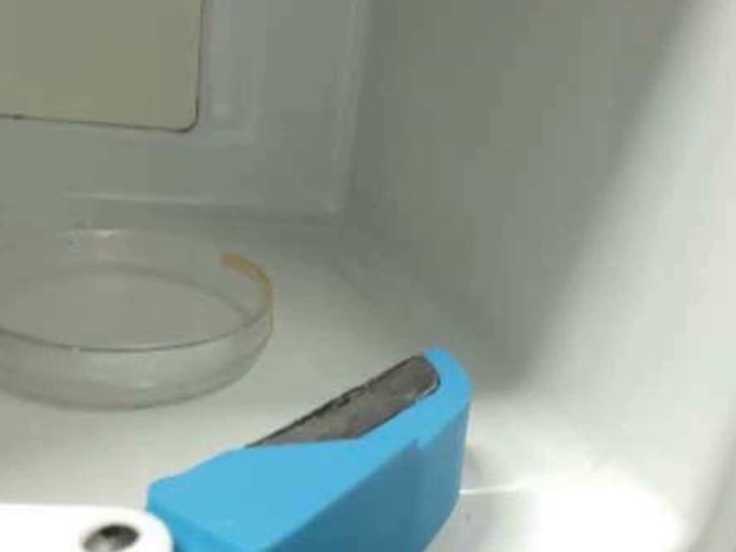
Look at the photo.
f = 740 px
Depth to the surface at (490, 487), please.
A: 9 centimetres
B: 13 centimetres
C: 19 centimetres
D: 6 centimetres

C

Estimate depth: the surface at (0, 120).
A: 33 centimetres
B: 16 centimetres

A

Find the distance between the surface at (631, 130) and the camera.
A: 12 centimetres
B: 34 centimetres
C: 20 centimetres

C

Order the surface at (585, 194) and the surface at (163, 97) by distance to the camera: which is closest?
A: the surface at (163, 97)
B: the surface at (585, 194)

B

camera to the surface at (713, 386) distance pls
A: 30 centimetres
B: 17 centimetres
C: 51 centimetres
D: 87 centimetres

B

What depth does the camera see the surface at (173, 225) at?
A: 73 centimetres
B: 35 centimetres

B

